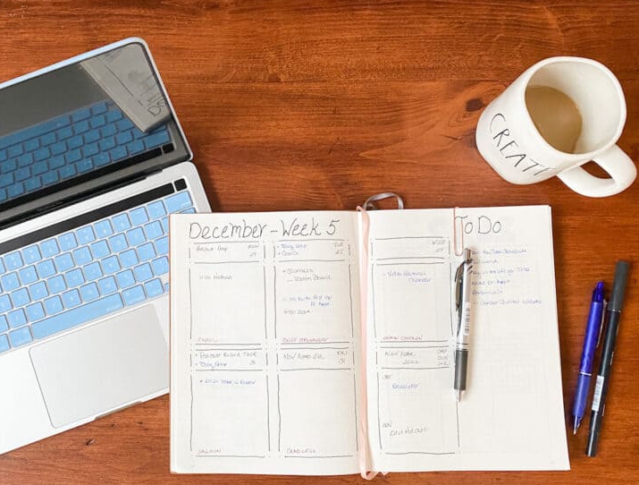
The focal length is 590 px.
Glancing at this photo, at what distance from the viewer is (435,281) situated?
2.01ft

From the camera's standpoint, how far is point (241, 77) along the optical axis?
2.15 feet

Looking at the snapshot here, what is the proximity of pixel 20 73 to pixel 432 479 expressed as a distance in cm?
62

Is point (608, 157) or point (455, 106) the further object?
point (455, 106)

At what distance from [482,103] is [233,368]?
39cm

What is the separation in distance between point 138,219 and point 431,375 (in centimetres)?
35

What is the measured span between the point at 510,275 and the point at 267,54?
36 cm

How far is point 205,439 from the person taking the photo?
60 centimetres

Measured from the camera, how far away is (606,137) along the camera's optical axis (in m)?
0.56

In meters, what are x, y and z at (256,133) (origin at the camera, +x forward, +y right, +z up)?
(0.65, -0.07, 0.12)

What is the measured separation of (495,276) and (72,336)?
0.45 metres

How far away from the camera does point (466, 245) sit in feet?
2.02

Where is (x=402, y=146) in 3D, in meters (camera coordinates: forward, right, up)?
(0.65, 0.09, 0.11)

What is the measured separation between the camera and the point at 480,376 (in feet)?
1.99

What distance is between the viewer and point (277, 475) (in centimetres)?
62

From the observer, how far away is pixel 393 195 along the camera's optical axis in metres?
0.64

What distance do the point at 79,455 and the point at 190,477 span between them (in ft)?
0.39

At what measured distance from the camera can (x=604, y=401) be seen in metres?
0.62

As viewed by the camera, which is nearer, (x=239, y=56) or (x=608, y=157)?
(x=608, y=157)

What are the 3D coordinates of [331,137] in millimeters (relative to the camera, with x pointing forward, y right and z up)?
(652, 13, 116)
